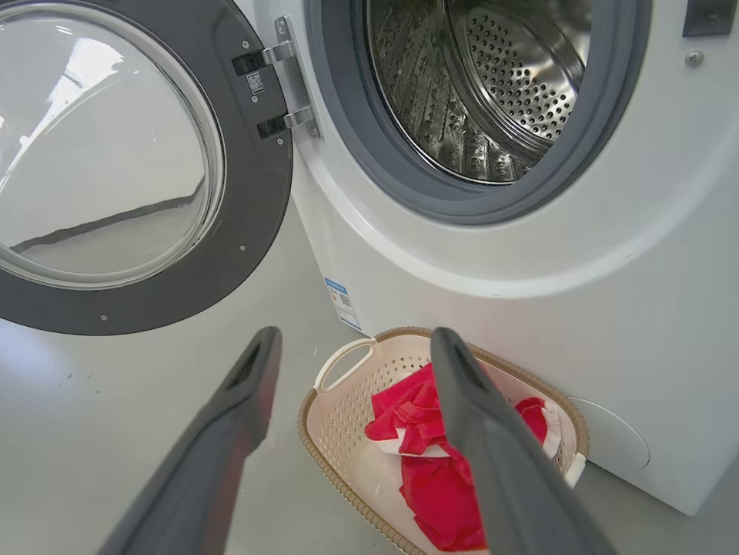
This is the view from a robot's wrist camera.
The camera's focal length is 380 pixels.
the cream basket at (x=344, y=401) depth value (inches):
21.1
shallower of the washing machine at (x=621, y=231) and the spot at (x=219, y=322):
washing machine at (x=621, y=231)
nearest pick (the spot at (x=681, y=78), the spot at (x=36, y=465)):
spot at (x=681, y=78)
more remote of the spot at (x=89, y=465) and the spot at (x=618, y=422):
spot at (x=89, y=465)
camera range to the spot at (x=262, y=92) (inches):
19.3
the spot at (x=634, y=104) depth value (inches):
10.9
